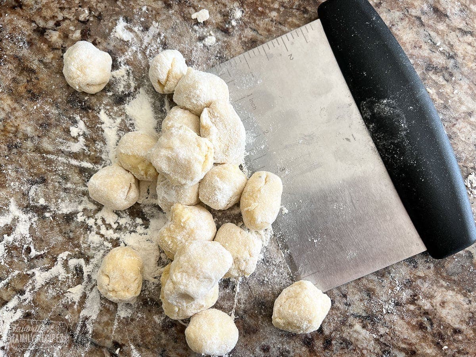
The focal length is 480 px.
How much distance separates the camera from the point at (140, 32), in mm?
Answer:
297
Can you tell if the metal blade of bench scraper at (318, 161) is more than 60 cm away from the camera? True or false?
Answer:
False.
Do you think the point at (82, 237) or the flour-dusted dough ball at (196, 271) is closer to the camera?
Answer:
flour-dusted dough ball at (196, 271)
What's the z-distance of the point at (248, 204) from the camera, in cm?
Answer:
27.3
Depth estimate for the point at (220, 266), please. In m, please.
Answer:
0.256
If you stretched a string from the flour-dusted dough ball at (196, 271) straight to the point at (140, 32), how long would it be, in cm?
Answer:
15.2
